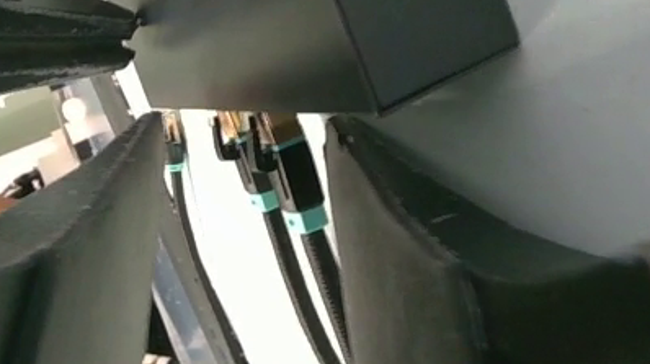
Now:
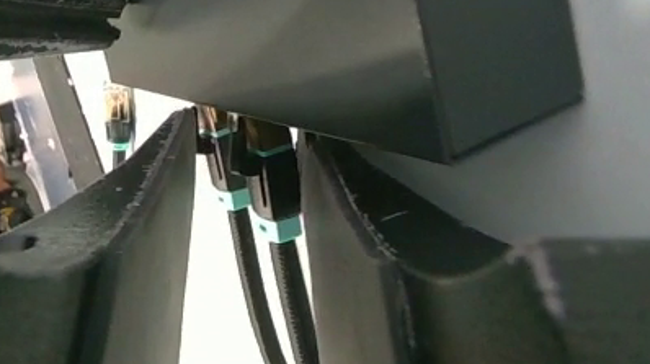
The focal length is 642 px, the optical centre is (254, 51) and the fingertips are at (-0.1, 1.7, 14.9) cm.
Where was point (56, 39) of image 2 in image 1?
[75, 65]
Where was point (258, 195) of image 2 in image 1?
[280, 189]
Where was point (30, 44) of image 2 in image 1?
[53, 72]
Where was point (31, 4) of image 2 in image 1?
[48, 36]
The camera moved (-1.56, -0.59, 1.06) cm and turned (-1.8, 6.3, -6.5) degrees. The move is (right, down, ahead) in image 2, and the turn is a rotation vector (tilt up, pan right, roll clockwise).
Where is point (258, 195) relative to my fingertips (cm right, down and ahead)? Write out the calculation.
Same point in image 1: (280, 189)
Lens distortion: small
With the camera's turn undone = (280, 189) rotated by (1.8, -6.3, 6.5) degrees = (195, 166)
Shift in x = 195 - 258 = -63 px
Pixels from centre = 195 - 254 = -59 px
Depth = (focal length * move right - pixels from centre * move ahead) / shift = (642 * (-1.56) - (-59) * 1.06) / (-63) = (-1001.52 - (-62.54)) / (-63) = -938.98 / (-63) = 14.9 cm
Right of the camera = (x - centre x) * depth / focal length = (258 - 254) * 14.9 / 642 = 0.1 cm
Down from the camera = (y - centre y) * depth / focal length = (195 - 51) * 14.9 / 642 = 3.3 cm
From the fingertips = (right, down, depth) - fingertips = (0.1, 3.3, 14.9) - (-0.1, 1.7, 14.9) = (0.2, 1.6, 0.0) cm
Would closing now pinch that exact spot? maybe
